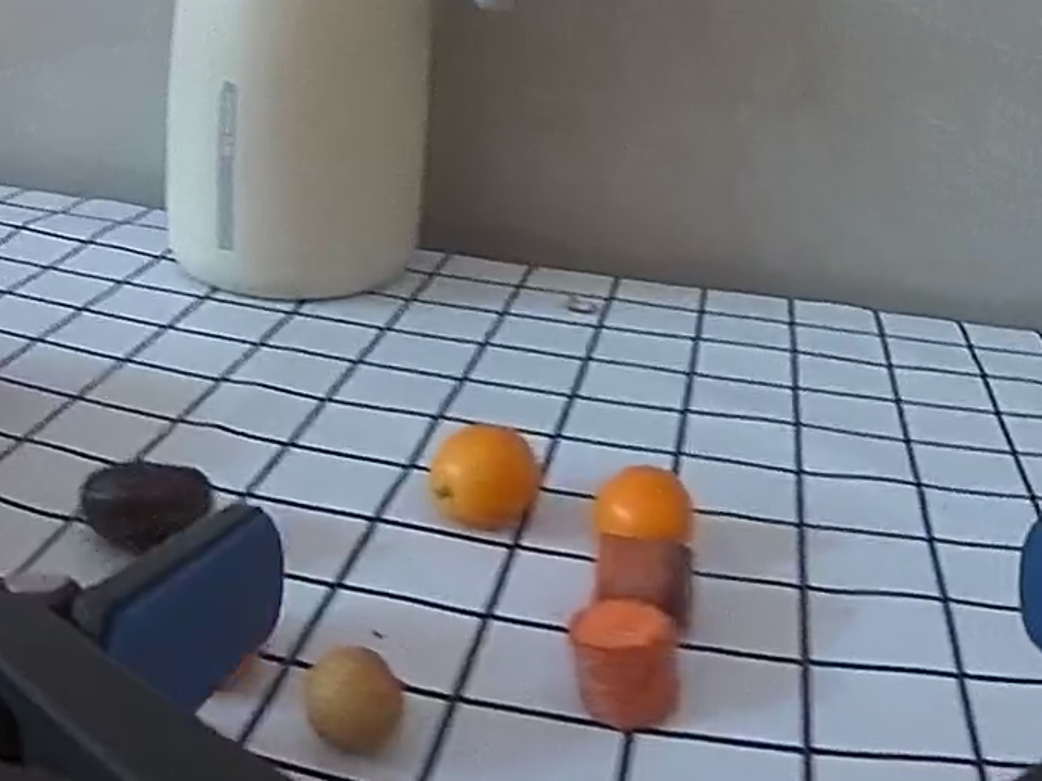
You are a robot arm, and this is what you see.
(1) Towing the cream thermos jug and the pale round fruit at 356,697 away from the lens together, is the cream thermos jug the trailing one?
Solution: no
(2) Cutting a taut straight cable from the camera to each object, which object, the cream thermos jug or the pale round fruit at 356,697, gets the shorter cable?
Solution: the pale round fruit
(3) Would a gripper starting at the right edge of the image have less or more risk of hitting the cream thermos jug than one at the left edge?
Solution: less
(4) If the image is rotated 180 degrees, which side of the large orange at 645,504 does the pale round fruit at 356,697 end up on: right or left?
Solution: right
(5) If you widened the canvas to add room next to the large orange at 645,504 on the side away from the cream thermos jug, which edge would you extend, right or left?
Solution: right
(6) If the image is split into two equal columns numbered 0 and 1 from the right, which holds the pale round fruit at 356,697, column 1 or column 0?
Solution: column 1
